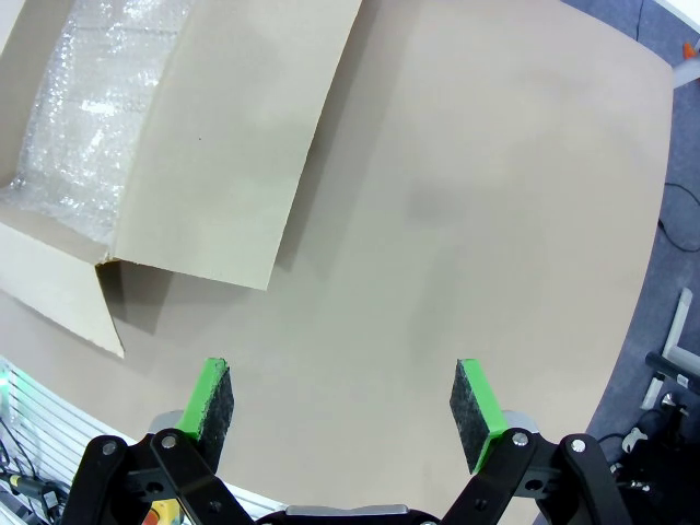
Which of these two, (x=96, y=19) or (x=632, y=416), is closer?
(x=96, y=19)

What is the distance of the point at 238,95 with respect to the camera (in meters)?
0.264

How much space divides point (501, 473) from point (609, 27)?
0.448 meters

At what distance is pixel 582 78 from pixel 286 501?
1.758 ft

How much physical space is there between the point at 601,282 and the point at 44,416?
909mm

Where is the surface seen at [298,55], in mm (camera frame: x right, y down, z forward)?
(-40, -161, 266)

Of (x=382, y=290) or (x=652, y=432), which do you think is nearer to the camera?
(x=382, y=290)

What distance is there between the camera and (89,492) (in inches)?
2.60

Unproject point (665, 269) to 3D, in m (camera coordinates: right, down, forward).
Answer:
(1.142, -0.002, 1.116)

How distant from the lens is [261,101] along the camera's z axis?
0.268 meters

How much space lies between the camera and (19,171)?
1.173 feet

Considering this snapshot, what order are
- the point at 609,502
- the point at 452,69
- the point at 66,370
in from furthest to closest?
the point at 66,370
the point at 452,69
the point at 609,502

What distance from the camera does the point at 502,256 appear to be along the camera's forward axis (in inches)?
13.14

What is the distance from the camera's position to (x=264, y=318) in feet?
1.169

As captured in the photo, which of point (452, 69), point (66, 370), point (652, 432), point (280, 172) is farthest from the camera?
point (652, 432)

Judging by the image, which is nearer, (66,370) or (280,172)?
(280,172)

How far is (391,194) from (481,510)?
29.1 cm

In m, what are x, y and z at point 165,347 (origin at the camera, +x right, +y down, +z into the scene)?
(-0.188, 0.078, 0.368)

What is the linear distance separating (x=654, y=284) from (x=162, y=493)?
1543 millimetres

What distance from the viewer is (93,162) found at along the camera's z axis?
352 millimetres

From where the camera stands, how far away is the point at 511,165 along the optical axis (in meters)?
0.325

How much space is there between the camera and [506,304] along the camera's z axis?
1.107ft

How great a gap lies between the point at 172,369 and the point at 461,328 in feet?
0.942
